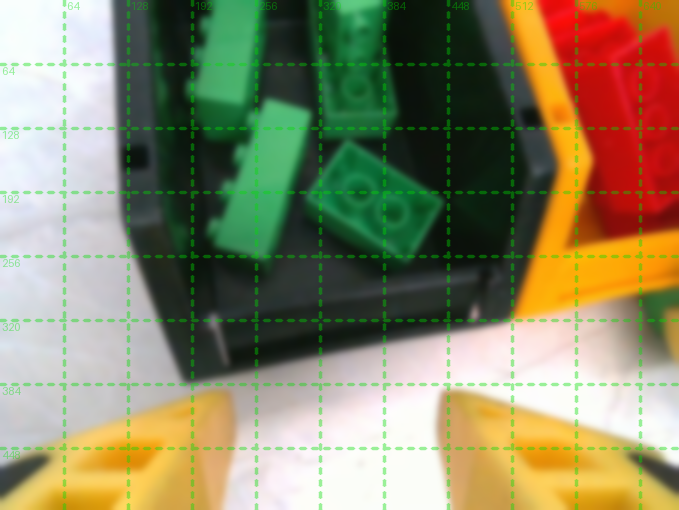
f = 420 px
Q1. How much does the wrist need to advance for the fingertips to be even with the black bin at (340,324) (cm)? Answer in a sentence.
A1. Along the tool axis, the black bin at (340,324) sits beyond the tool tip by 4.9 centimeters.

